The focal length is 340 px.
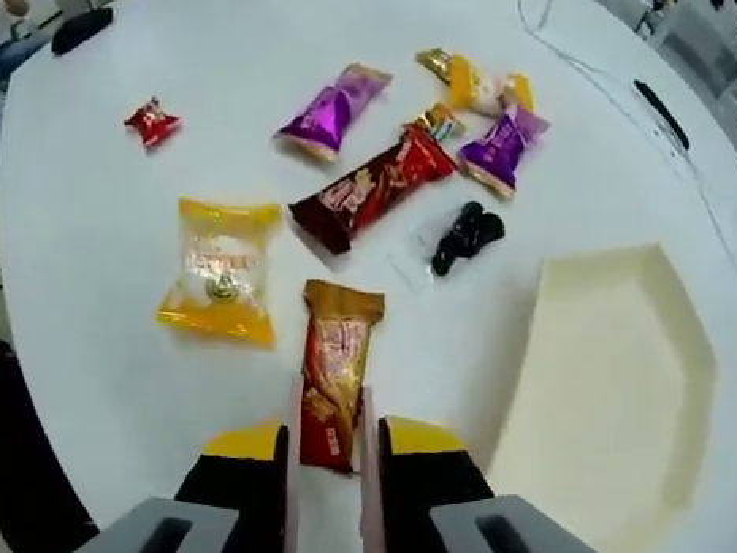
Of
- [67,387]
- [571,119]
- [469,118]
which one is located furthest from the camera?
[571,119]

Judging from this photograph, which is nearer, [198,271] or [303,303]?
[198,271]

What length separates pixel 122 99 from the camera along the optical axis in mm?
190

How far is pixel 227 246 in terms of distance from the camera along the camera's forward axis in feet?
0.469

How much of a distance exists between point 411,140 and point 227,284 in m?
0.127

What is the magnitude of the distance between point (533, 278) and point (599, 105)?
0.248 m

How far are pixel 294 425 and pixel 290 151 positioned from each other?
14.9 cm

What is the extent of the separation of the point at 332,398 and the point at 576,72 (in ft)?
1.323

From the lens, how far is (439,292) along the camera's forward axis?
6.49 inches

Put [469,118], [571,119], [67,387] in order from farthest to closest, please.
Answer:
[571,119] > [469,118] > [67,387]

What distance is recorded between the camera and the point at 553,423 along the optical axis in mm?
146

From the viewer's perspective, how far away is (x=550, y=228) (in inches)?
7.40

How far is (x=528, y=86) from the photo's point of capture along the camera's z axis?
0.711 feet

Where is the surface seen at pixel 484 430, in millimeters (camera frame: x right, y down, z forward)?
(57, 74, 144)

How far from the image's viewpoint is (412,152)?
17.7 cm

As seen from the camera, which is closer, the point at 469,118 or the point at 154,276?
the point at 154,276

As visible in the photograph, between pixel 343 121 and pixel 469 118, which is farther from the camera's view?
pixel 469 118

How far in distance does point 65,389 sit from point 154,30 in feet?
1.151

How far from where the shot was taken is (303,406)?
13.0 cm

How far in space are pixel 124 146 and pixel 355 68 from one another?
17.2 cm

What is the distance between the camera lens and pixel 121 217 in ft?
0.515

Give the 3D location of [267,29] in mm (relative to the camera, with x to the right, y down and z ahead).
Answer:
(-85, -223, 231)

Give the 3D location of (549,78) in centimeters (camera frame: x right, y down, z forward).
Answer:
(18.5, -19.1, 25.4)
